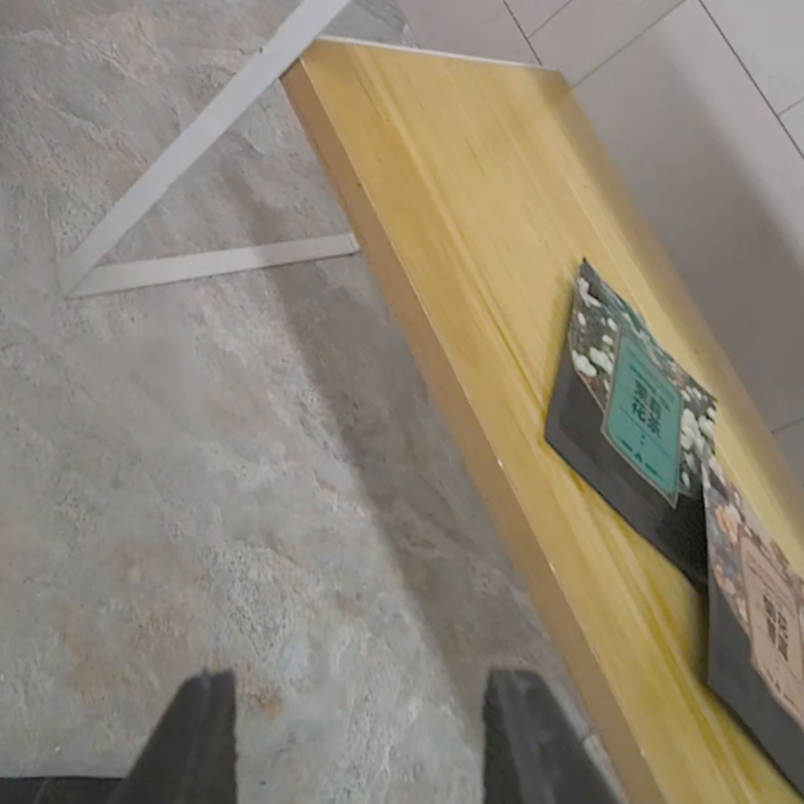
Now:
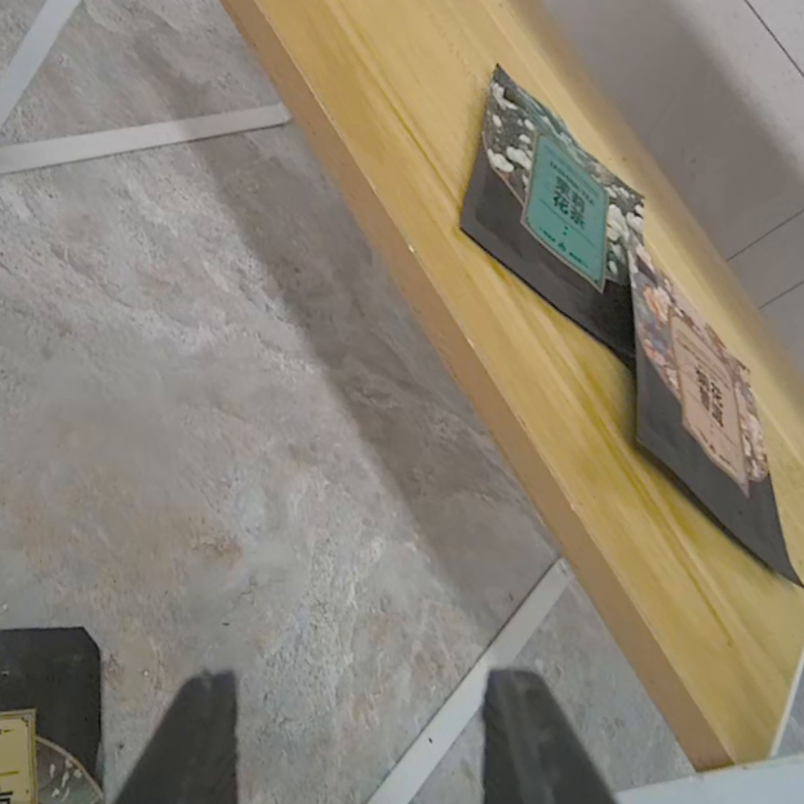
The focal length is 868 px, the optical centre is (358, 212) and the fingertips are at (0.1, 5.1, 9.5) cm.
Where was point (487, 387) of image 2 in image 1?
[556, 600]
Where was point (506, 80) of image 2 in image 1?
[591, 274]
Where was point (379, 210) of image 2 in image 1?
[470, 416]
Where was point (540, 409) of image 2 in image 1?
[607, 628]
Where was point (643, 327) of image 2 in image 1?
[715, 551]
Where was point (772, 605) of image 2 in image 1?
out of view
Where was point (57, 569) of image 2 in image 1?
[108, 712]
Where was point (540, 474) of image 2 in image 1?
[601, 694]
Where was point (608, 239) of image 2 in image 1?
[682, 448]
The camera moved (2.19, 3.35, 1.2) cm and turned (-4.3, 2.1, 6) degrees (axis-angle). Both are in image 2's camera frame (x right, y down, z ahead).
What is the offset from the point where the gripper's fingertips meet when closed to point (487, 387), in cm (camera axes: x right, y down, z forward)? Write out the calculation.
In image 1: (556, 600)
Lens distortion: small, but non-square pixels can throw off triangulation
Depth by eye ≈ 23.1 cm
Right of the camera ≈ 3.4 cm
Down from the camera ≈ 4.3 cm
Offset = (right, down, depth) - fingertips = (3.4, 4.3, 23.1) - (0.1, 5.1, 9.5) = (3.3, -0.8, 13.6) cm
Would closing now pinch that exact spot? no
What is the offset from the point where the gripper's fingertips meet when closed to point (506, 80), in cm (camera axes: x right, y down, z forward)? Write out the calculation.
In image 1: (591, 274)
Lens distortion: small, but non-square pixels can throw off triangulation
Depth by eye ≈ 32.5 cm
Right of the camera ≈ 5.5 cm
Down from the camera ≈ -4.6 cm
Offset = (right, down, depth) - fingertips = (5.5, -4.6, 32.5) - (0.1, 5.1, 9.5) = (5.4, -9.7, 23.0) cm
Would closing now pinch that exact spot? no
